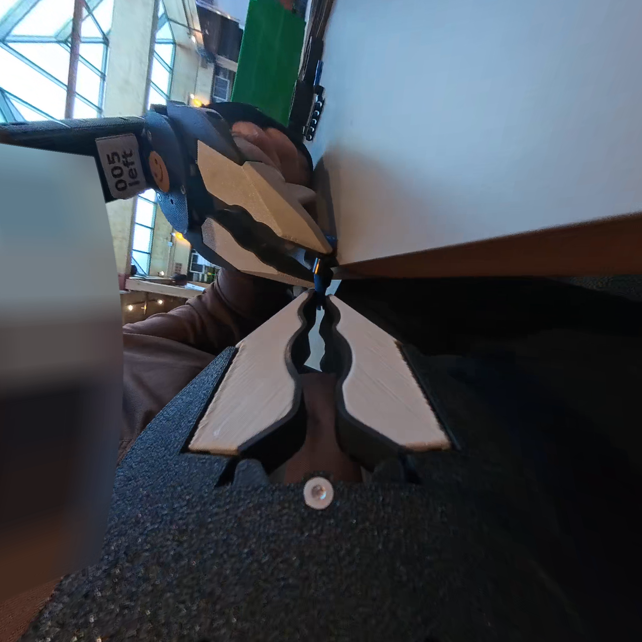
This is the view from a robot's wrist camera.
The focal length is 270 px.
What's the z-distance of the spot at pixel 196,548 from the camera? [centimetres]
4.4 cm
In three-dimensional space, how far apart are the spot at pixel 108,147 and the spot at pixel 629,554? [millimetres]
300 mm
